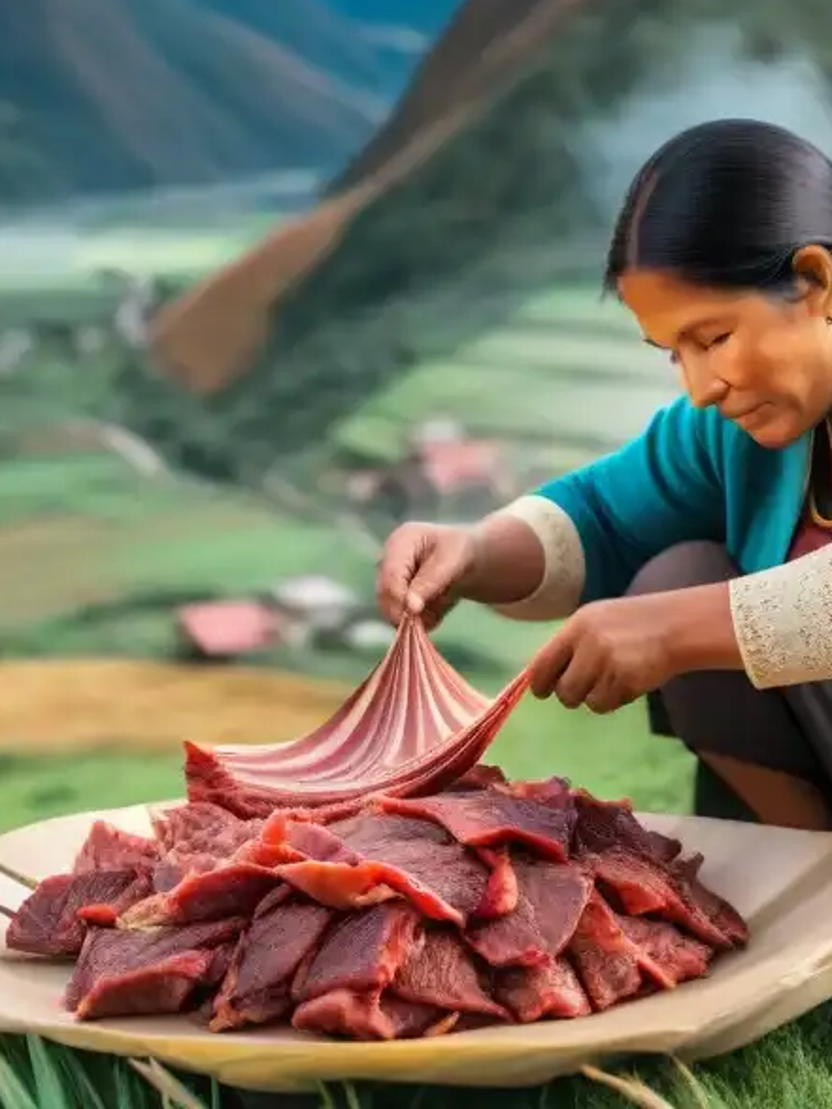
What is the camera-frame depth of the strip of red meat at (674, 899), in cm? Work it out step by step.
Edge pixels: (580, 858), (741, 917)
True size across the line of sight ≈ 20.7 cm
Size in the image = √((741 − 580)² + (917 − 858)²) = 171 px
Focal length ≈ 2020 px
Depth = focal length × true size / size in the image = 2020 × 20.7 / 171 = 244.5 cm
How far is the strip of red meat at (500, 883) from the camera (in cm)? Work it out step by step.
Edge pixels: (497, 846), (497, 918)
True size across the line of sight ≈ 8.3 cm
Size in the image = 918 − 846 = 72 px
Depth = focal length × true size / size in the image = 2020 × 8.3 / 72 = 232.9 cm
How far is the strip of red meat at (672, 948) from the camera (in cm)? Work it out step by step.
Edge pixels: (628, 915), (692, 980)
True size across the line of sight ≈ 10.7 cm
Size in the image = √((692 − 628)² + (980 − 915)²) = 91 px
Depth = focal length × true size / size in the image = 2020 × 10.7 / 91 = 237.5 cm
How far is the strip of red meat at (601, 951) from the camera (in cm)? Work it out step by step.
Edge pixels: (590, 898), (635, 996)
True size across the line of sight ≈ 12.4 cm
Size in the image = √((635 − 590)² + (996 − 898)²) = 108 px
Depth = focal length × true size / size in the image = 2020 × 12.4 / 108 = 231.9 cm
